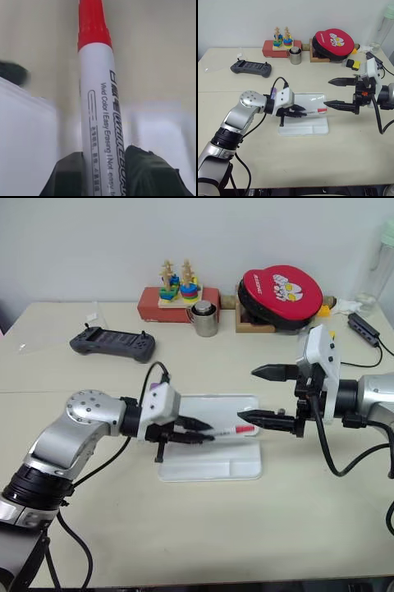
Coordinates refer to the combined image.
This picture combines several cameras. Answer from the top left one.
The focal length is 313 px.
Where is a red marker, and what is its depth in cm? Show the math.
Location: (101, 149)
Edge pixels: (83, 156), (123, 154)
Span in pixels = √((123 − 83)² + (156 − 154)²) = 40 px
Real span ≈ 1.1 cm
Distance = focal length × real span ÷ span in pixels = 313 × 1.1 ÷ 40 = 8.6 cm
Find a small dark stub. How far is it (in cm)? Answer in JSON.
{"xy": [4, 69], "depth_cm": 25.3}
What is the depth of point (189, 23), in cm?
27.8
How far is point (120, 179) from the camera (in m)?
0.085
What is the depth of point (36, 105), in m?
0.206
